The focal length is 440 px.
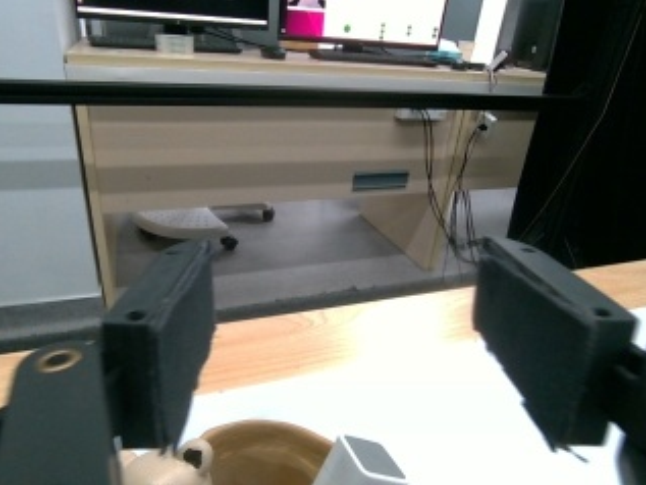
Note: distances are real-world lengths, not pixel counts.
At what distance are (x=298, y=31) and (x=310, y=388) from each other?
4.965ft

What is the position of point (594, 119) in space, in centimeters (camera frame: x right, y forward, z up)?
(74.4, 125.1, 34.0)

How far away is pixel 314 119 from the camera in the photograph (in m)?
1.300

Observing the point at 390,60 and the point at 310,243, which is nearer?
the point at 390,60

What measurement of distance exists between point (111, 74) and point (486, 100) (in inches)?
36.80

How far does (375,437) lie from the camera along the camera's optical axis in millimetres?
264

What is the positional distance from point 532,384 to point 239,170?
127.0 cm

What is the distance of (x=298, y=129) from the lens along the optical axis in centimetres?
129.8

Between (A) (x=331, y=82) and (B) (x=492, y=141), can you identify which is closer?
(A) (x=331, y=82)

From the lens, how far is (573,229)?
1.404 metres

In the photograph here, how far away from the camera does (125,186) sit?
118.8cm

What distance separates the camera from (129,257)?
1576 millimetres

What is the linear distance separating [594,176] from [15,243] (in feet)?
5.329

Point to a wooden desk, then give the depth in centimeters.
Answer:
[276,151], 130.9 centimeters

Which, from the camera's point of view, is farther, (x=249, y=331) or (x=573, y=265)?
(x=573, y=265)

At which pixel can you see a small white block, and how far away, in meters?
(359, 463), 0.115 meters

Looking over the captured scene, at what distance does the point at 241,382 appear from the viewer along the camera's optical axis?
31.6 cm

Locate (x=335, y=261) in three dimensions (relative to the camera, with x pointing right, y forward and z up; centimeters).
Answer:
(4.5, 174.4, -7.6)

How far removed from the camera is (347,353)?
0.355 meters
